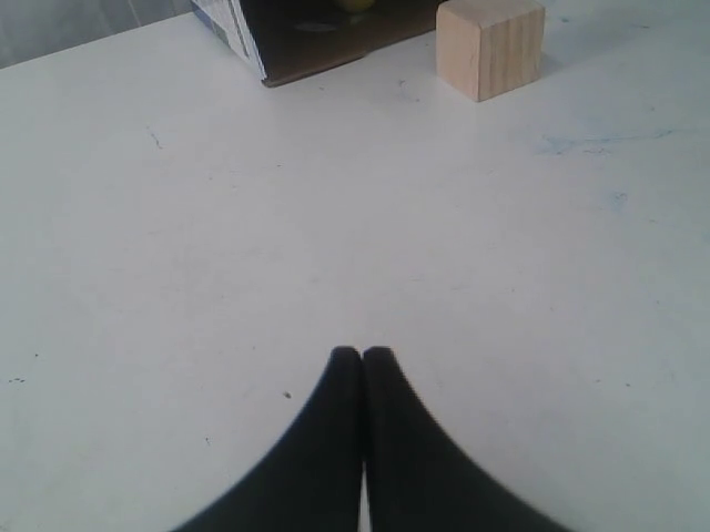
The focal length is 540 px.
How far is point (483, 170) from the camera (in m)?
0.381
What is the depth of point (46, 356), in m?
0.298
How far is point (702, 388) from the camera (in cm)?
24.3
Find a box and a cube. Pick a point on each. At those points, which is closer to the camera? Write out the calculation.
Box: at (227, 26), depth ≈ 50.3 cm
Cube: at (490, 45), depth ≈ 41.9 cm
Comparison: 41.9 < 50.3
Closer to the camera: cube
